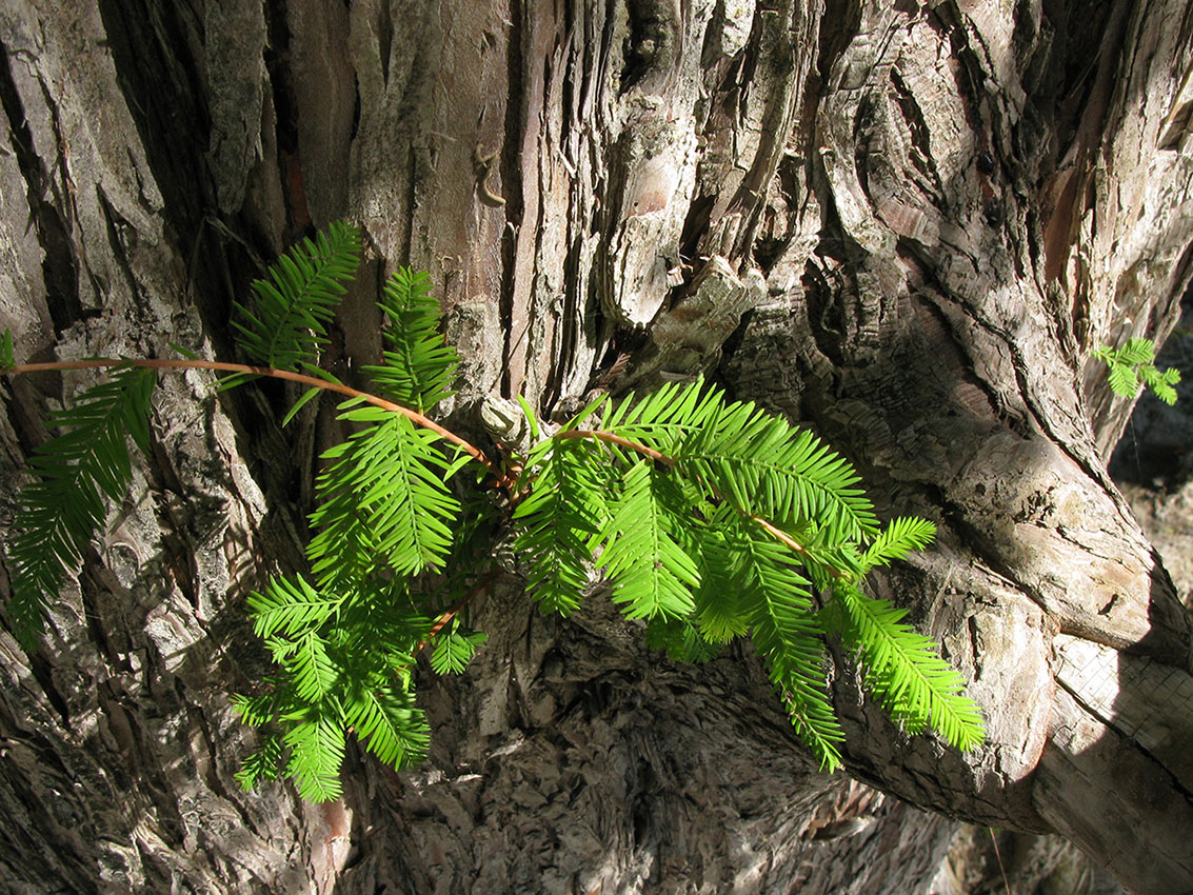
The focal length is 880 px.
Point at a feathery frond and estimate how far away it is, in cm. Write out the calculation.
Pixel: (786, 634)
Edges: (744, 519), (833, 768)
Size in the image = sqrt((833 - 744)^2 + (768 - 519)^2) = 264 px
Actual size ≈ 9.1 cm
Distance = focal length * actual size / size in the image = 880 * 9.1 / 264 = 30.3 cm
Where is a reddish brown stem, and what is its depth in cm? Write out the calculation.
Pixel: (672, 464)
Edges: (572, 429), (843, 576)
Size in the image = sqrt((843 - 572)^2 + (576 - 429)^2) = 308 px
Actual size ≈ 10.8 cm
Distance = focal length * actual size / size in the image = 880 * 10.8 / 308 = 30.9 cm
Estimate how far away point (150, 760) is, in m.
0.417
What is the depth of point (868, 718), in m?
0.367
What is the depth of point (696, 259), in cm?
40.6
